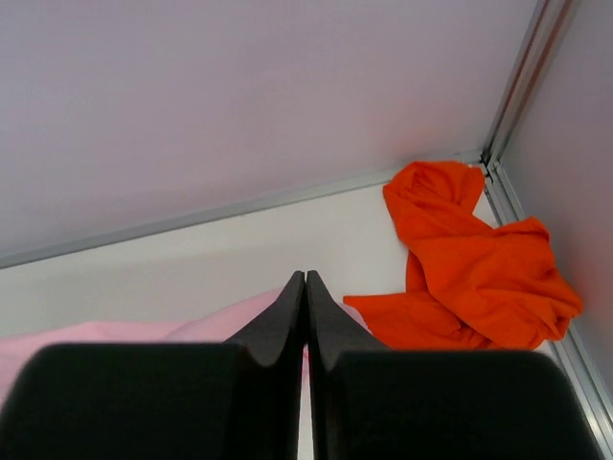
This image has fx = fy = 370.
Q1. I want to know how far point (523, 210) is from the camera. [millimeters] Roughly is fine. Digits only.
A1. 600

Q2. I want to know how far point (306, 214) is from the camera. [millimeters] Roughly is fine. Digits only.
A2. 646

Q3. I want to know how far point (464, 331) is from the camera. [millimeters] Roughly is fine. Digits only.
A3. 493

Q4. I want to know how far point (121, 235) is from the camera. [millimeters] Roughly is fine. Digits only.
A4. 705

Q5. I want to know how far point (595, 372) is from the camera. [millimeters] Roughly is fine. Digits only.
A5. 478

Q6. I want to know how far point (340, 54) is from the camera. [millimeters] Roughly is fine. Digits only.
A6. 454

